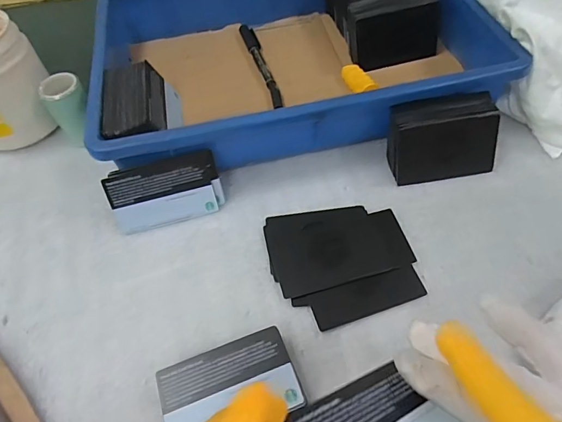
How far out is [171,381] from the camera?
0.906ft

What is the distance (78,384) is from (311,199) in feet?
0.748

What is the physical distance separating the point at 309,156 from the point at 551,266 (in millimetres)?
219

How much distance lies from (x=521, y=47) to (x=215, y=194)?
28.9 cm

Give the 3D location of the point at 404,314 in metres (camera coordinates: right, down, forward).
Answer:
(0.090, 0.076, 0.308)

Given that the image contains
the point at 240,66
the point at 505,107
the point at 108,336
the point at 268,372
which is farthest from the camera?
the point at 240,66

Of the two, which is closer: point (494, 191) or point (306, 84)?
point (494, 191)

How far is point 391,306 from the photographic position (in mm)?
314

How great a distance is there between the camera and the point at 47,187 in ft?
1.294

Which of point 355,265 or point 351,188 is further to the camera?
point 351,188

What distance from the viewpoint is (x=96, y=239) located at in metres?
0.367

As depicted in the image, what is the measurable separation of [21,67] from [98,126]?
129 millimetres

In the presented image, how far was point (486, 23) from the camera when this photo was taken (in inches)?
15.18

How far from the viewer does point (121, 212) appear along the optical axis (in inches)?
14.34

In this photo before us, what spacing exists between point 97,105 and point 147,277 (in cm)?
14.9

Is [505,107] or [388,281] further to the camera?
[505,107]

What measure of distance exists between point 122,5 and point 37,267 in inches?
11.50

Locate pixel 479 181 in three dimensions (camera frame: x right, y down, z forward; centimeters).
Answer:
(17.4, -2.6, 37.1)

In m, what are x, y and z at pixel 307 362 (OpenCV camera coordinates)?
(0.019, 0.106, 0.298)

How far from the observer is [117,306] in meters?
0.334

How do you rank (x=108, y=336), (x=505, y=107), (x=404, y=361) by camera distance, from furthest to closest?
1. (x=505, y=107)
2. (x=108, y=336)
3. (x=404, y=361)

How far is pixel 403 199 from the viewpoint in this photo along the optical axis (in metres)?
0.361

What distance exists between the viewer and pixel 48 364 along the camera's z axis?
308 mm
